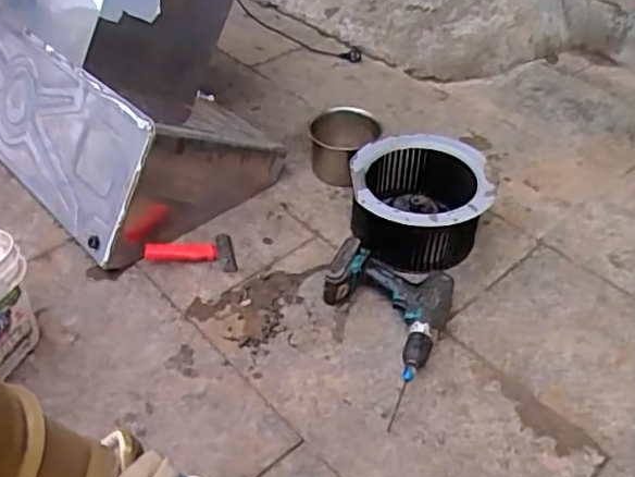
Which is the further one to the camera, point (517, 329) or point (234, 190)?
point (234, 190)

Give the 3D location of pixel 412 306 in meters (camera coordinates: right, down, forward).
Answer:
(0.155, 0.111, 1.058)

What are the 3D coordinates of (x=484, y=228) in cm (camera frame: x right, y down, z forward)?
(32.6, -2.1, 126.5)

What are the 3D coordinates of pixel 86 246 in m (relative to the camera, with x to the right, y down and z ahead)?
(-0.427, 0.015, 1.181)

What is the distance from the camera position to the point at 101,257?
3.768 ft

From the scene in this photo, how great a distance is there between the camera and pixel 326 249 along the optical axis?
120.0 centimetres

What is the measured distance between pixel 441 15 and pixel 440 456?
138.6 cm

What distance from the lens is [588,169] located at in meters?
1.419

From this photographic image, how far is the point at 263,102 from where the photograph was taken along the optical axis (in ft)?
5.300

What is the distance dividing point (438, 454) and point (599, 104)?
113.3 cm

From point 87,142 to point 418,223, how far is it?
637 millimetres

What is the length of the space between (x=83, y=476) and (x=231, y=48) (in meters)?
1.738

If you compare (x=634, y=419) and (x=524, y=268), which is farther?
(x=524, y=268)

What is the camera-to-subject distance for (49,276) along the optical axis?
45.35 inches

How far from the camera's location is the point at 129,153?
111.3cm

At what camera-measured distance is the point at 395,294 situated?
1075 millimetres

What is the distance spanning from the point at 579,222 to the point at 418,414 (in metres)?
0.571

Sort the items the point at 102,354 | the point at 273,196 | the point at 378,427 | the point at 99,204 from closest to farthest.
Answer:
the point at 378,427, the point at 102,354, the point at 99,204, the point at 273,196

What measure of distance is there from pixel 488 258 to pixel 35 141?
37.22 inches

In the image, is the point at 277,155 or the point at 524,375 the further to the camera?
the point at 277,155

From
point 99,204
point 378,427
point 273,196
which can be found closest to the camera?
point 378,427

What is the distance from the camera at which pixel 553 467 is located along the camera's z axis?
90.7 centimetres

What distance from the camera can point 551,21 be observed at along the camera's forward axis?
1.845m
